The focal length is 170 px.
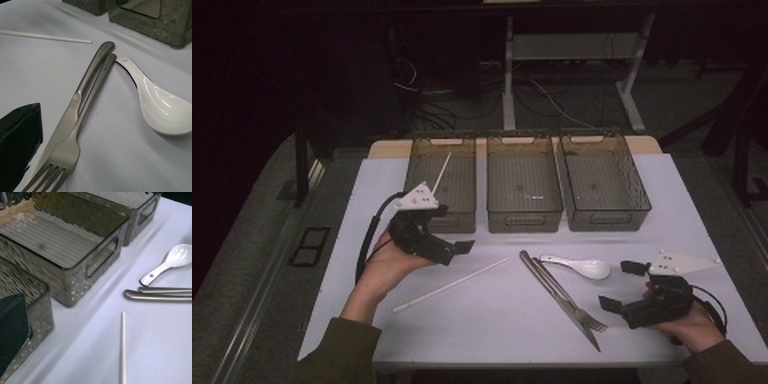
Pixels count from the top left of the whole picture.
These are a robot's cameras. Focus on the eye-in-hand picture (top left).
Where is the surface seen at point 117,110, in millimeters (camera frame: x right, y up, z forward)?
(21, -15, 172)

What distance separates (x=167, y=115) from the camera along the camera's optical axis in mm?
154

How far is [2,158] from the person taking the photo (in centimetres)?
6.3

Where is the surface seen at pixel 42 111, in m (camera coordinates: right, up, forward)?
(-0.058, -0.017, 0.193)

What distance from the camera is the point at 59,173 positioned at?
0.14 metres

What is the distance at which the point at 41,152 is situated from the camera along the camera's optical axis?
158mm

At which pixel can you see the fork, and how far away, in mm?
(74,132), 164 mm

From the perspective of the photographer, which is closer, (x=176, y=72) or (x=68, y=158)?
(x=68, y=158)

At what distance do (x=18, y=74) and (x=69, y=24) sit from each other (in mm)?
143

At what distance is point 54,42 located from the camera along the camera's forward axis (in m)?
0.29

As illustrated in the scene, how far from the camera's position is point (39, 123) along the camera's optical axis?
89 mm

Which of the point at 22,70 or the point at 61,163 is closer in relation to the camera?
the point at 61,163

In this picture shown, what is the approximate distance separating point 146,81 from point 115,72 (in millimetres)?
48

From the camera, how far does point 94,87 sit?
0.20 meters

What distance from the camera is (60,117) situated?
183 millimetres

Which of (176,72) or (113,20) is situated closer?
(176,72)

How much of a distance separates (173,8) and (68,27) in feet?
0.63

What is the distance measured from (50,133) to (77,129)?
29mm
